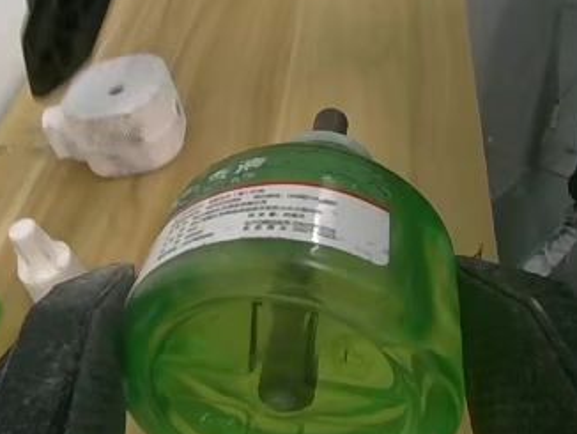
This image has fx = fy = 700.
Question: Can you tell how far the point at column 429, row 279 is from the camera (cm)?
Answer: 8.6 cm

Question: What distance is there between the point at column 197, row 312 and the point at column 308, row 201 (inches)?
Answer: 0.8 in

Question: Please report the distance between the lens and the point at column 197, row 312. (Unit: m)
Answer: 0.082 m

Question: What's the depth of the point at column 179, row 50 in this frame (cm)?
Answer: 45.3 cm

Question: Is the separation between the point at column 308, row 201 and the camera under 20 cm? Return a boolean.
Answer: True

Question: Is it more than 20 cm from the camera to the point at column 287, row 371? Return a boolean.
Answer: False

